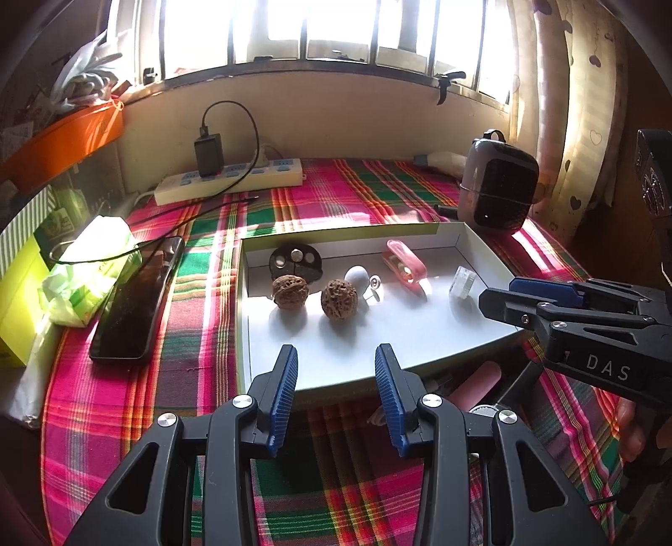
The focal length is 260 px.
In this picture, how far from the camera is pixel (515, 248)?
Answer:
Roughly 310 mm
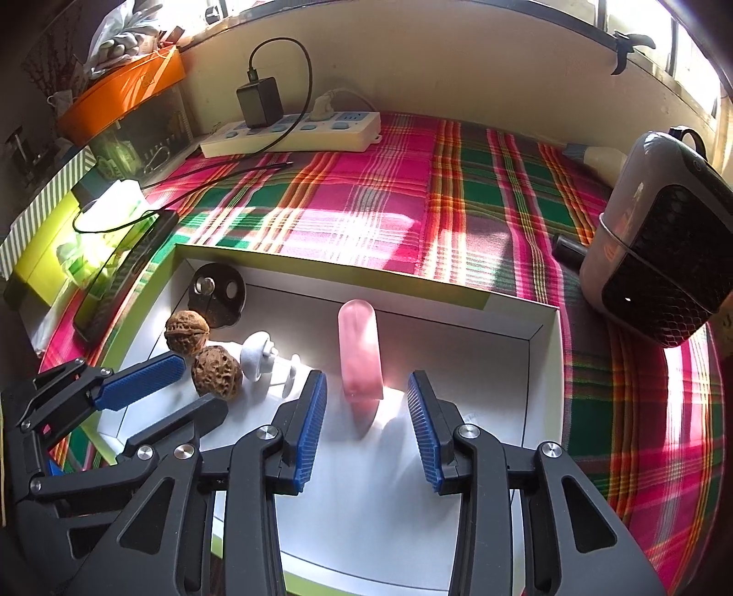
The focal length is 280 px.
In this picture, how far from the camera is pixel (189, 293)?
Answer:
Roughly 161 mm
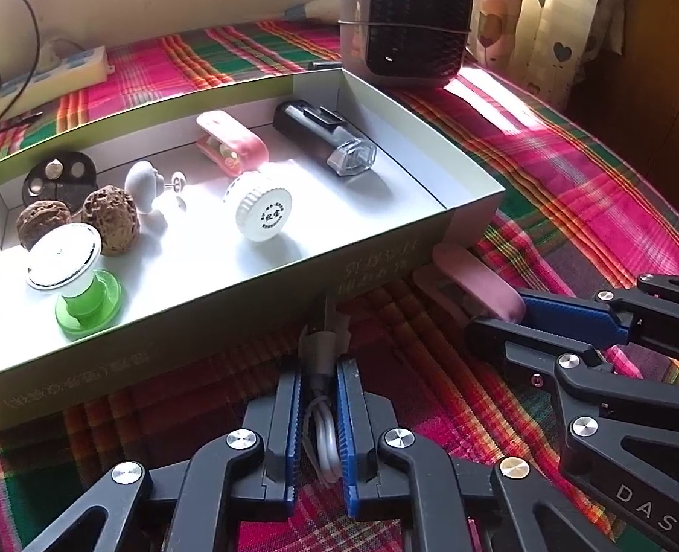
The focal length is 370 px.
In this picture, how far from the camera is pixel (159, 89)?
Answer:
Roughly 266 mm
